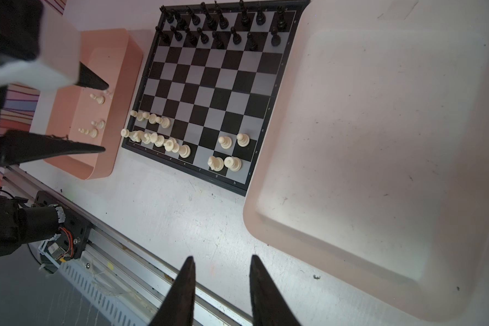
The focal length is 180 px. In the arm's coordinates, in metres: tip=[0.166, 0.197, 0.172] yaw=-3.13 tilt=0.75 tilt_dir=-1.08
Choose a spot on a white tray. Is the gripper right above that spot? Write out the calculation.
White tray: pixel (369, 197)
Where the gripper would land: (266, 223)
Gap right in the image: about 0.111 m
Gap up in the image: about 0.030 m
Image right, in the arm's axes = (cos(yaw), sin(yaw)) = (cos(-3.13), sin(-3.13)) = (-1.000, -0.012)
Image up, in the arm's axes = (-sin(yaw), cos(yaw)) = (0.012, -1.000)
Move = gap right * image right + gap up * image up = 0.111 * (-1.000, -0.012) + 0.030 * (0.012, -1.000) = (-0.111, -0.031) m
Goal = tip + move = (0.166, 0.197) + (-0.111, -0.031) = (0.055, 0.166) m
Distance to move = sqrt((-0.111)^2 + (-0.031)^2) = 0.115 m
Lined up (within 0.02 m)? 0.115 >= 0.02, so no
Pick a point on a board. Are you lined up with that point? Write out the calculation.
Board: pixel (212, 88)
Where the gripper would land: (266, 223)
Gap right in the image: about -0.067 m
Gap up in the image: about 0.179 m
Image right, in the arm's axes = (cos(yaw), sin(yaw)) = (cos(-3.13), sin(-3.13)) = (-1.000, -0.012)
Image up, in the arm's axes = (-sin(yaw), cos(yaw)) = (0.012, -1.000)
Move = gap right * image right + gap up * image up = -0.067 * (-1.000, -0.012) + 0.179 * (0.012, -1.000) = (0.069, -0.178) m
Goal = tip + move = (0.166, 0.197) + (0.069, -0.178) = (0.235, 0.019) m
Distance to move = sqrt(0.069^2 + (-0.178)^2) = 0.191 m
Lined up (within 0.02 m)? 0.191 >= 0.02, so no
